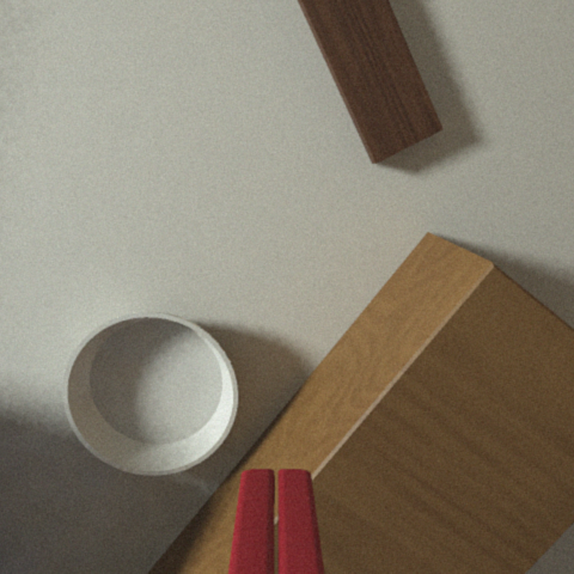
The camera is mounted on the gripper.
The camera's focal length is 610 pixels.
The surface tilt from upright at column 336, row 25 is 90 degrees.
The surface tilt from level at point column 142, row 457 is 69 degrees.
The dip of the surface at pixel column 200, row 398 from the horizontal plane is 0 degrees.
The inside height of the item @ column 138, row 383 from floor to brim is 0.012 meters.
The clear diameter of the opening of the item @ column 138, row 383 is 0.057 meters.
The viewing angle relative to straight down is 13 degrees.
